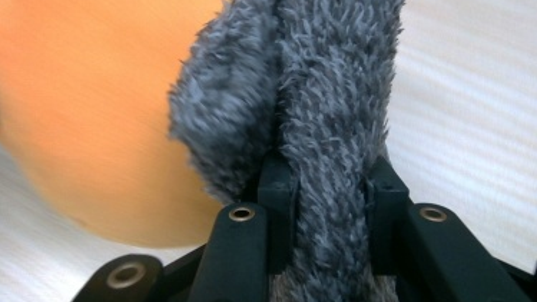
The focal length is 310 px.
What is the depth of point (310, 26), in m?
0.083
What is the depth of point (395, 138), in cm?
18.4
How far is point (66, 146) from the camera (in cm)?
12.1
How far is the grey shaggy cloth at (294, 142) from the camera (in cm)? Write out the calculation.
Real span ≈ 5.7 cm
Endpoints: (183, 140), (383, 144)
Span in the image = sqrt((383 - 183)^2 + (144 - 140)^2) = 200 px
Depth = focal length * real span / span in the image = 310 * 5.7 / 200 = 8.8 cm
